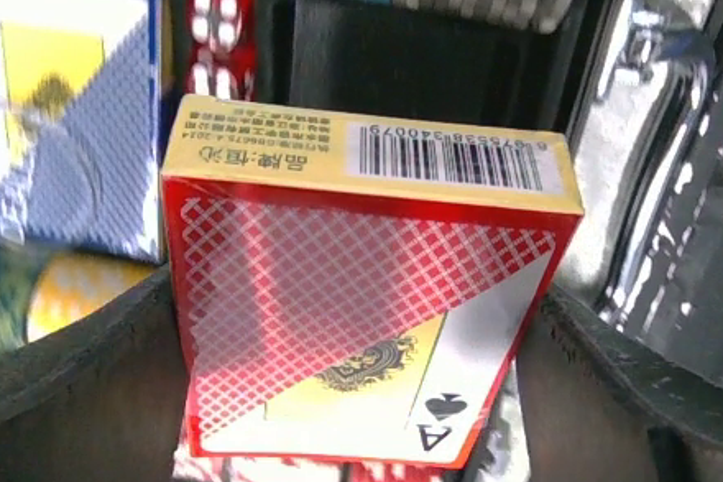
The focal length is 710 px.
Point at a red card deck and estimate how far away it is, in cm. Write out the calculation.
Location: (362, 245)
Opposite edges: (175, 273), (531, 311)
Size in the image = √((531 - 175)² + (311 - 273)²) = 358 px
Real size ≈ 6.1 cm
Distance = focal length · real size / size in the image = 710 · 6.1 / 358 = 12.1 cm
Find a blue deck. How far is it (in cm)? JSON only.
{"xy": [50, 114], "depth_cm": 21.4}
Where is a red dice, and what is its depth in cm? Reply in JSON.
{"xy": [221, 30], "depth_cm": 19.7}
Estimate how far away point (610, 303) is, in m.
0.248
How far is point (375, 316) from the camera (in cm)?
12.6
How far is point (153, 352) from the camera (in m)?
0.109
